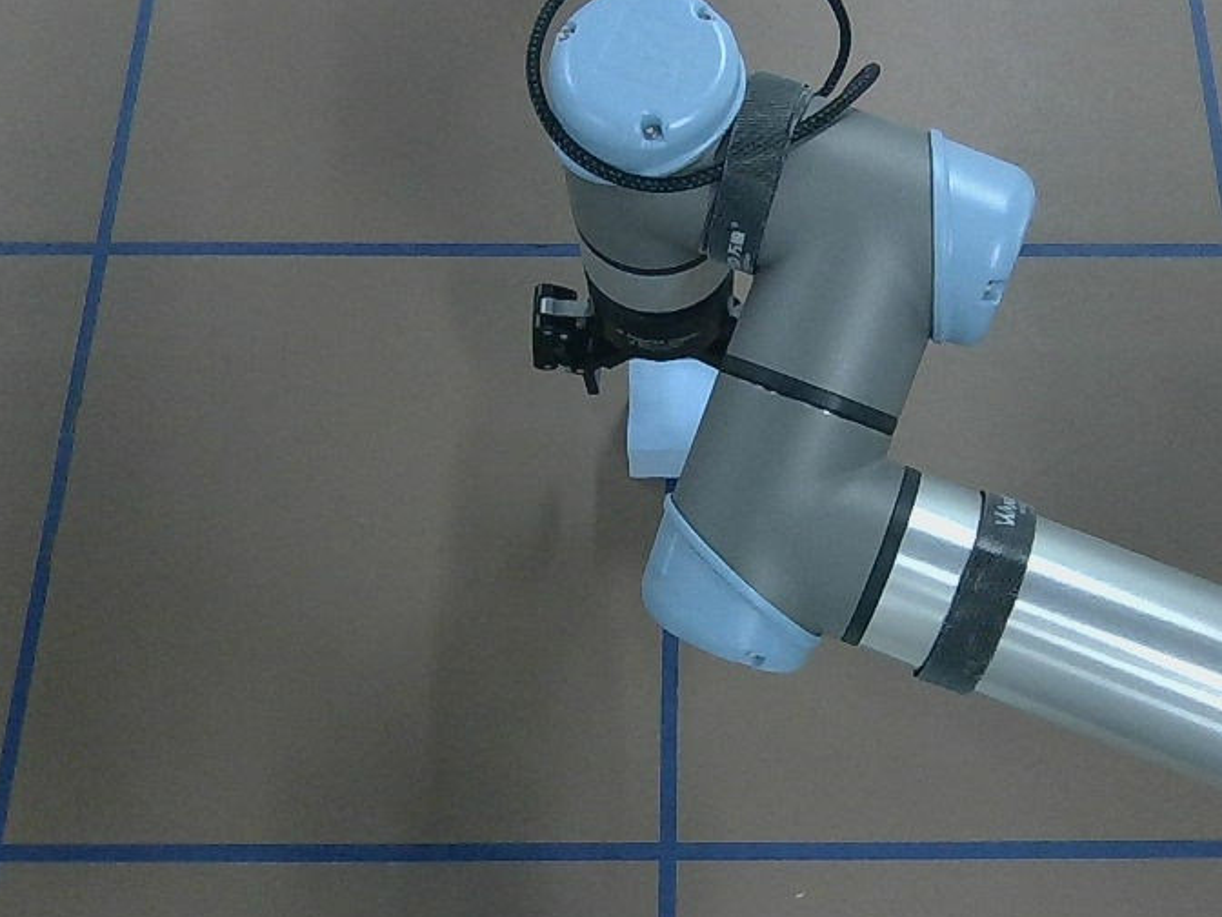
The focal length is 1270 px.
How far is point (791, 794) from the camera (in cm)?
76.8
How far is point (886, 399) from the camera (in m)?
0.49
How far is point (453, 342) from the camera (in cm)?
87.3
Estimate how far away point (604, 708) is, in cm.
78.8
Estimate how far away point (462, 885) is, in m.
0.75
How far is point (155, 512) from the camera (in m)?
0.83
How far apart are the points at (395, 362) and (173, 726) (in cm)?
26.8
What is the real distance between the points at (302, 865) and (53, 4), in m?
0.67
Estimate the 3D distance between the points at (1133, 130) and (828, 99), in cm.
52.8
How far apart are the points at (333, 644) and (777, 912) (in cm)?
31.6
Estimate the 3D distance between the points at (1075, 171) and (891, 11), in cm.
18.9
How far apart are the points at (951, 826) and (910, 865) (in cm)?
3.4
